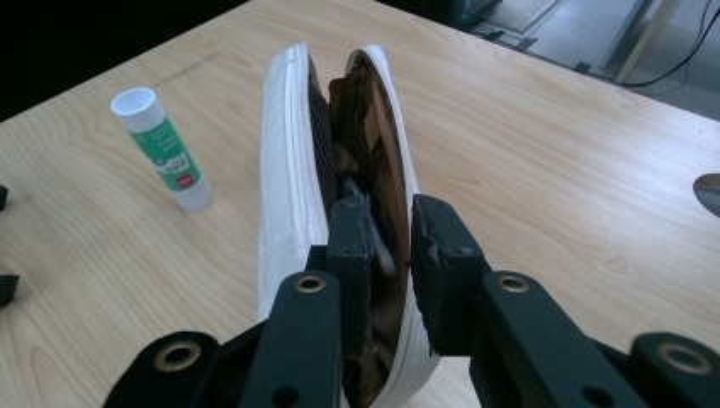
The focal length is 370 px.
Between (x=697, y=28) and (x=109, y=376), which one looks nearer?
(x=109, y=376)

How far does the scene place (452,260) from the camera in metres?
0.07

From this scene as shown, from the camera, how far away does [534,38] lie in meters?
1.53

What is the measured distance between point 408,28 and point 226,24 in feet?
0.74

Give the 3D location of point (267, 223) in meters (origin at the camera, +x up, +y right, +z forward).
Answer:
(-0.008, -0.038, 0.152)

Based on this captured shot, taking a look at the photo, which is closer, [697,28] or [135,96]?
[135,96]

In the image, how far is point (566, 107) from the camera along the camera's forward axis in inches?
13.05

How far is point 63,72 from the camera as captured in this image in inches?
30.34

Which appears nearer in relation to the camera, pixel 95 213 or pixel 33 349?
pixel 33 349

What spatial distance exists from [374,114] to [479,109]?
17.1 cm

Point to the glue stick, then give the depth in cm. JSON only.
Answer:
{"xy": [160, 148], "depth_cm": 23.2}

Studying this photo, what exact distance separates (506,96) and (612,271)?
183 mm

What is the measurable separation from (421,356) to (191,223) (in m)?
0.22

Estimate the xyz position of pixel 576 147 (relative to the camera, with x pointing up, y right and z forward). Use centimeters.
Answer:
(4.7, 17.9, 30.3)

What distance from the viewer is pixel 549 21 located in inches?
63.27

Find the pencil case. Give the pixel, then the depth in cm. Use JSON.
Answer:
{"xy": [291, 170], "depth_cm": 15.2}

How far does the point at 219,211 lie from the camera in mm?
282

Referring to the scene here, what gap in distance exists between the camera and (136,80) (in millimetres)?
394

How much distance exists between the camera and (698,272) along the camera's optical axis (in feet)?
0.76
